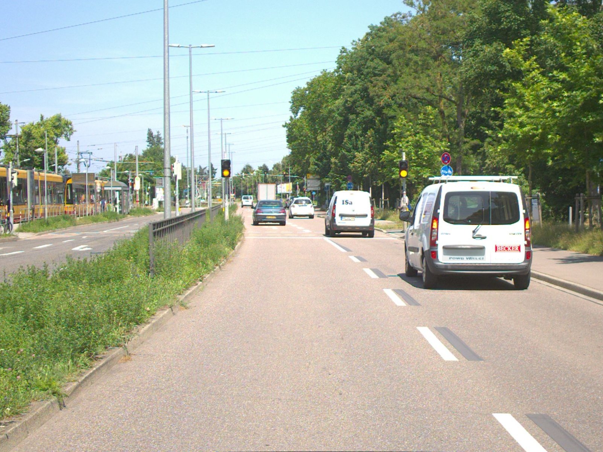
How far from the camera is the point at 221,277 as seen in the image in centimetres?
2297

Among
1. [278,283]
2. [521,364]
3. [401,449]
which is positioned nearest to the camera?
[401,449]

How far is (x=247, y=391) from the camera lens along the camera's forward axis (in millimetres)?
10168

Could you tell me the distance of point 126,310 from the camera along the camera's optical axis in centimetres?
1351

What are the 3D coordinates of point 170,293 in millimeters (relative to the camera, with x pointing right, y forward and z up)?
(-1679, 16587, -865)

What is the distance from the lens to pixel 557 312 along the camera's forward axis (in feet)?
56.8

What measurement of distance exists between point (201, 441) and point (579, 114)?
26593 millimetres

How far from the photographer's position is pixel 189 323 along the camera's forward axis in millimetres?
15219

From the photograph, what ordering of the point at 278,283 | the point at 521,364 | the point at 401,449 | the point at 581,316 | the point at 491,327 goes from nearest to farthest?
the point at 401,449 → the point at 521,364 → the point at 491,327 → the point at 581,316 → the point at 278,283

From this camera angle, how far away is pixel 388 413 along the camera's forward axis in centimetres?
913

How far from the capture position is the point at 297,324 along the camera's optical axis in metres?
15.3

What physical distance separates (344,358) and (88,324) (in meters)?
2.62

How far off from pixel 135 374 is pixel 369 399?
89.6 inches

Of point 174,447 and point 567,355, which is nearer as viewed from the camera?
point 174,447

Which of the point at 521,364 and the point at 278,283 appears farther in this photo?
the point at 278,283

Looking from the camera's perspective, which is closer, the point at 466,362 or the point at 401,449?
the point at 401,449

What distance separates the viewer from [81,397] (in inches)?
371

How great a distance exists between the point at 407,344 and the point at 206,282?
24.1ft

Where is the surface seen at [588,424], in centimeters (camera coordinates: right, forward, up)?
(196, 879, -135)

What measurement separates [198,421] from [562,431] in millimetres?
2449

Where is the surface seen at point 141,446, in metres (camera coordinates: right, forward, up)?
(-0.98, 7.93, -1.35)

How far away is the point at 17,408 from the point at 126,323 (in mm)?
3495

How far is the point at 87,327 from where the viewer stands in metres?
10.9
